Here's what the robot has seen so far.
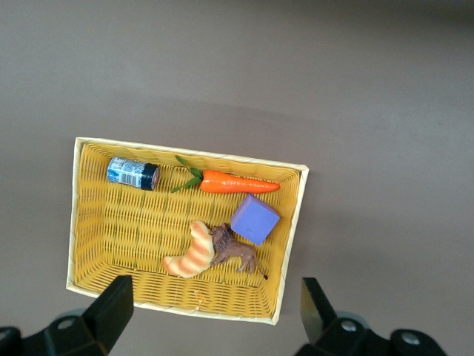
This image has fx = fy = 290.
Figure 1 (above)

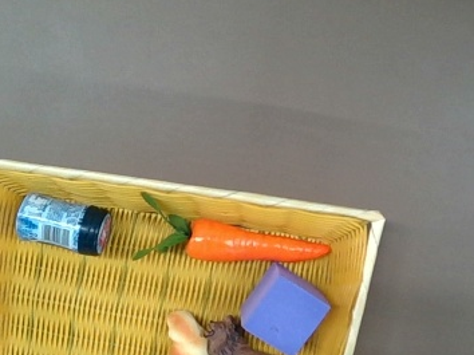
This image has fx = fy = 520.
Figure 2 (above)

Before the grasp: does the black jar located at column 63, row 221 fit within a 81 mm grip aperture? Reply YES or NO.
YES
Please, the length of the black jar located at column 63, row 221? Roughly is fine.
about 86 mm
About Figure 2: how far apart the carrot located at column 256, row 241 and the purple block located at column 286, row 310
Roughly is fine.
about 73 mm
